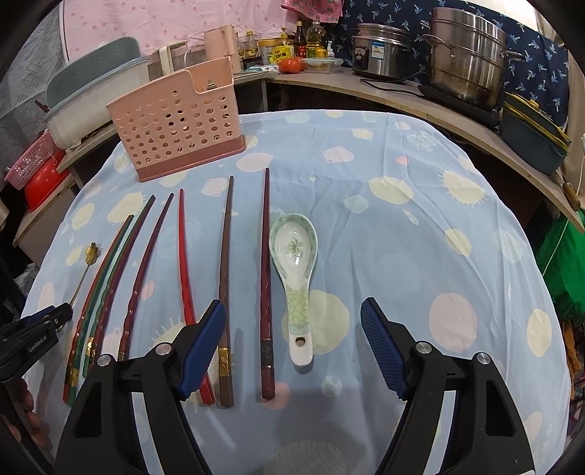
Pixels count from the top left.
<question>How far back from the lens is pixel x=252, y=355?</question>
<answer>approx. 5.3in</answer>
<question>I'm trying to tell which is farther from the camera, pixel x=339, y=406 or pixel x=166, y=311.</question>
<answer>pixel x=166, y=311</answer>
<question>What's the 3D distance pixel x=465, y=272 to pixel x=252, y=355?</question>
<answer>approx. 7.2in</answer>
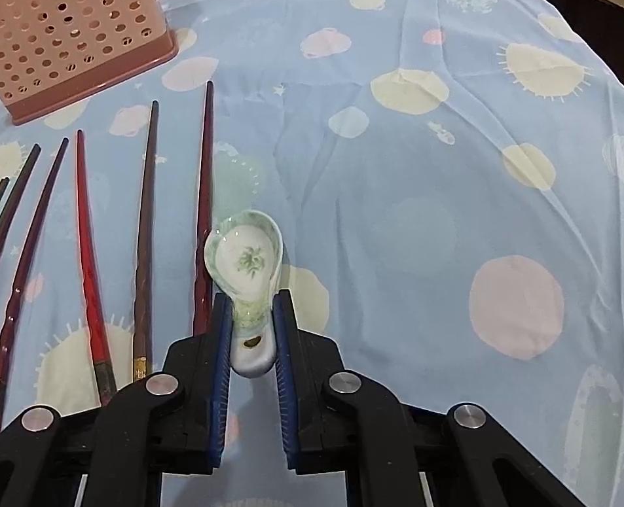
<question>How far back from the lens is pixel x=471, y=285?</question>
<answer>approx. 6.6in</answer>
<question>I'm trying to tell which is farther from the camera, pixel x=211, y=53 or pixel x=68, y=193.</question>
<answer>pixel x=211, y=53</answer>
<question>What's the 3D distance pixel x=471, y=285 to pixel x=198, y=417?</question>
<answer>approx. 5.2in</answer>
